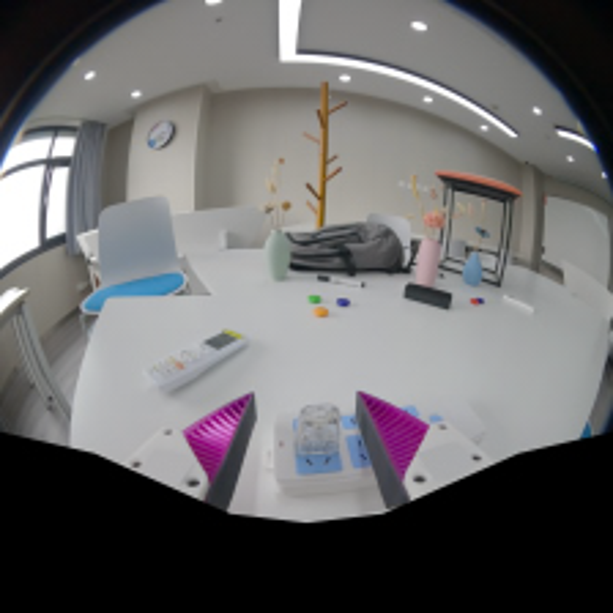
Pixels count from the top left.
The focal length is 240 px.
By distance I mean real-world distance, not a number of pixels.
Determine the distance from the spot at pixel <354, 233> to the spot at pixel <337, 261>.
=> about 130 mm
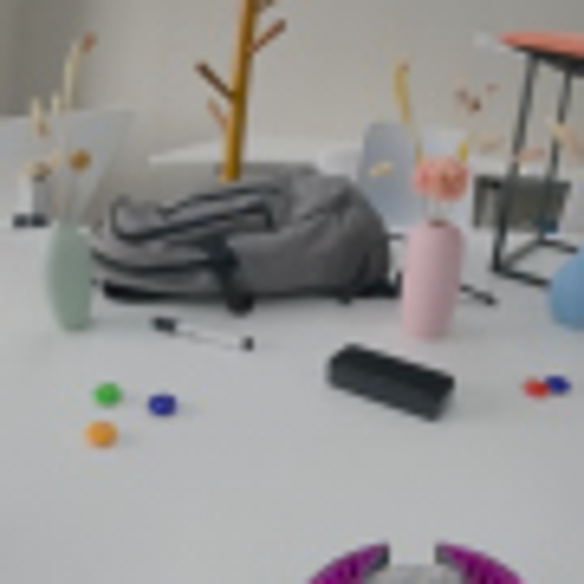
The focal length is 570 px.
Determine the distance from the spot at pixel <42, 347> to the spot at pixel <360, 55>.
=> about 2448 mm
